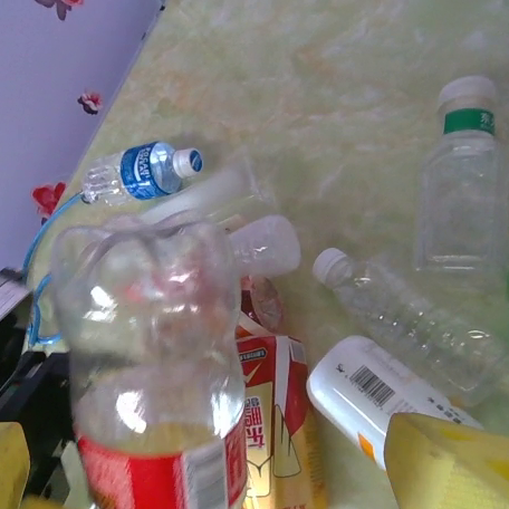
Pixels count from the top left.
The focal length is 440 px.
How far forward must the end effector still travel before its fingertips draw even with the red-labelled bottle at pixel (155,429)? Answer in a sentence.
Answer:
To be level with the red-labelled bottle at pixel (155,429), the gripper must still advance 1.3 inches.
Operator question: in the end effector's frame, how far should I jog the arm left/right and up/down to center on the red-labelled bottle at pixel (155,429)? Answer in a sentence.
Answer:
In the end effector's frame, pointing the fingers straight at the red-labelled bottle at pixel (155,429) calls for a shift of 0.6 inches to the left and 1.1 inches down.
